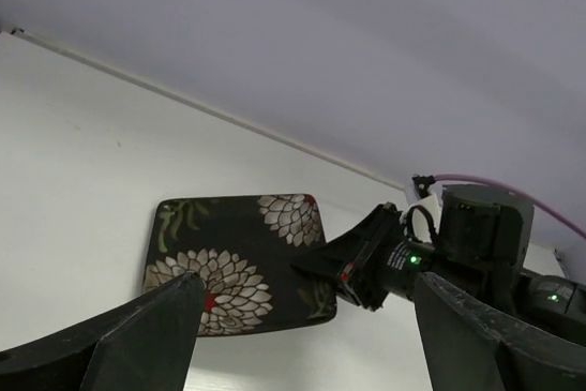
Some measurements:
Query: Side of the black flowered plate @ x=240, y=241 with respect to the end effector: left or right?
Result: Left.
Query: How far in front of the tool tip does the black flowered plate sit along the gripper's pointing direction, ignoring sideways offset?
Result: 8.0 inches.
